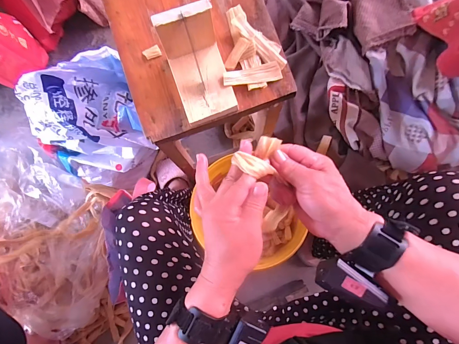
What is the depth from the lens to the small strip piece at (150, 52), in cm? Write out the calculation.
Edge pixels: (144, 57), (160, 49)
True span across the line of sight: about 2.8 cm
Span in the image = sqrt((160 - 144)^2 + (57 - 49)^2) = 18 px
Focal length: about 270 px
Depth = focal length * true span / span in the image = 270 * 2.8 / 18 = 42.0 cm
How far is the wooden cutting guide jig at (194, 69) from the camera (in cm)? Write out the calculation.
Edge pixels: (179, 6), (215, 114)
True span across the line of sight: about 15.6 cm
Span in the image = sqrt((215 - 179)^2 + (114 - 6)^2) = 114 px
Depth = focal length * true span / span in the image = 270 * 15.6 / 114 = 36.9 cm
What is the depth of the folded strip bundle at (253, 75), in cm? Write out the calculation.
Edge pixels: (223, 81), (281, 69)
True span across the line of sight: about 8.7 cm
Span in the image = sqrt((281 - 223)^2 + (81 - 69)^2) = 59 px
Depth = focal length * true span / span in the image = 270 * 8.7 / 59 = 39.8 cm
